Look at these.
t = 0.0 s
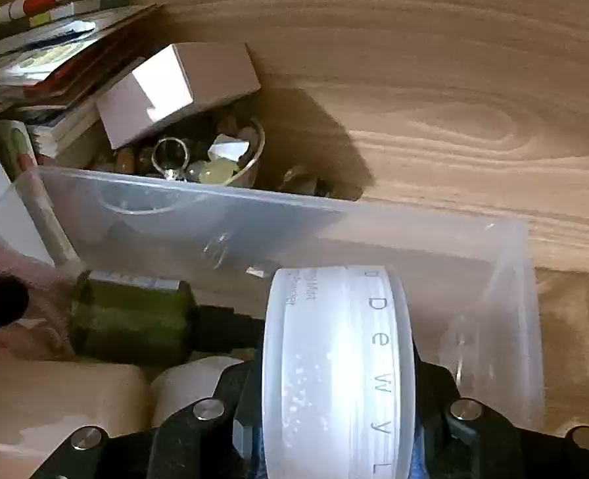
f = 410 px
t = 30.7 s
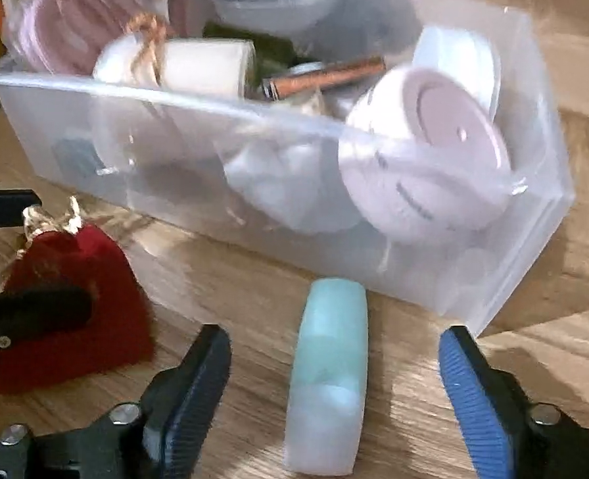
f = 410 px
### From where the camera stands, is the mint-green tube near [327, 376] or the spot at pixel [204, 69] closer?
the mint-green tube near [327, 376]

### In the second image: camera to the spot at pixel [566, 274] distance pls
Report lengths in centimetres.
15.8 cm

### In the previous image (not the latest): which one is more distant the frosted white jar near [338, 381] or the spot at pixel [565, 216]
the spot at pixel [565, 216]

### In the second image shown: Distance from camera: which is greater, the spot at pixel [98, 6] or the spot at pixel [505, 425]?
the spot at pixel [98, 6]

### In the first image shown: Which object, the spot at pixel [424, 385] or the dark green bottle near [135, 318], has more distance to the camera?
the dark green bottle near [135, 318]

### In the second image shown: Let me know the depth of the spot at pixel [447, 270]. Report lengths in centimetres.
12.7 cm

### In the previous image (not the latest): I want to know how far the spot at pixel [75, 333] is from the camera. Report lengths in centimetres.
15.2 cm

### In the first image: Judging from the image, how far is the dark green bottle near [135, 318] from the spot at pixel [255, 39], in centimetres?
17.8 cm

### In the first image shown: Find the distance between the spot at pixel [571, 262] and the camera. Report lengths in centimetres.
21.2 cm

